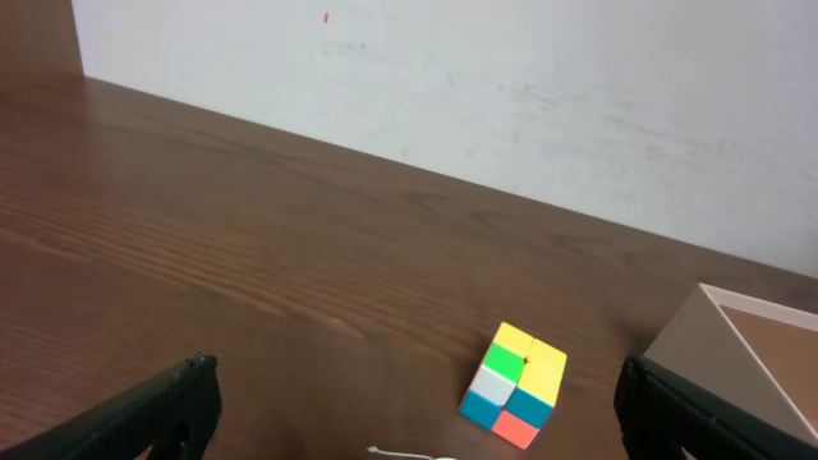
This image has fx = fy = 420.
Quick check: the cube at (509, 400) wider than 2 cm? yes
